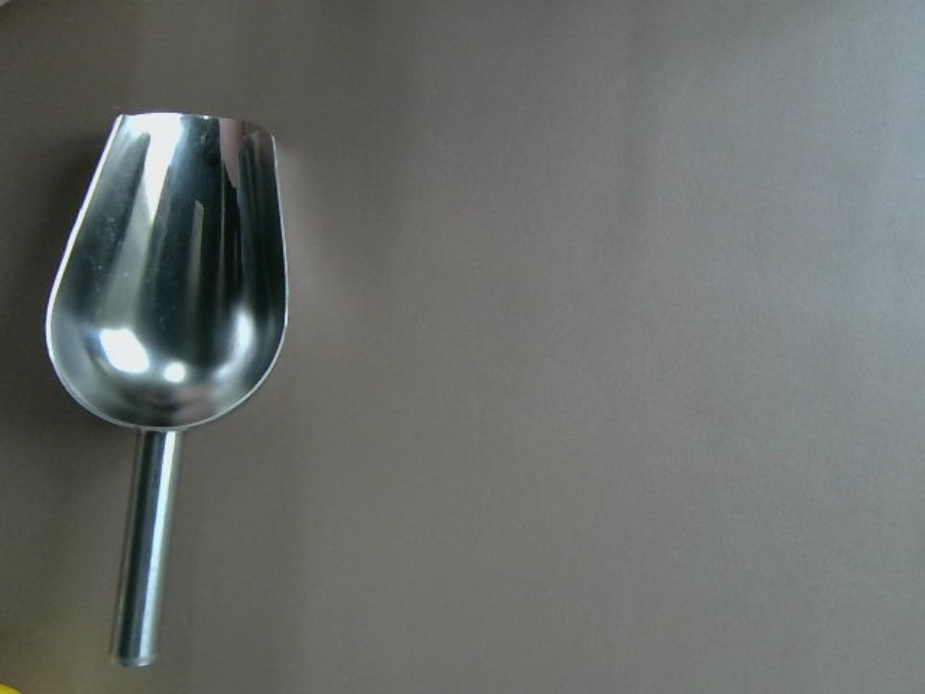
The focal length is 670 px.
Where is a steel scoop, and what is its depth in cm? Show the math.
Pixel: (165, 324)
Edges: (48, 347), (230, 409)
Apparent size = sqrt((230 - 48)^2 + (409 - 347)^2) = 192 px
True size ≈ 7.7 cm
Depth = focal length * true size / apparent size = 670 * 7.7 / 192 = 26.9 cm
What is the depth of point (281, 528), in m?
0.33
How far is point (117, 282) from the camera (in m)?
0.29
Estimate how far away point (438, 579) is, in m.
0.34
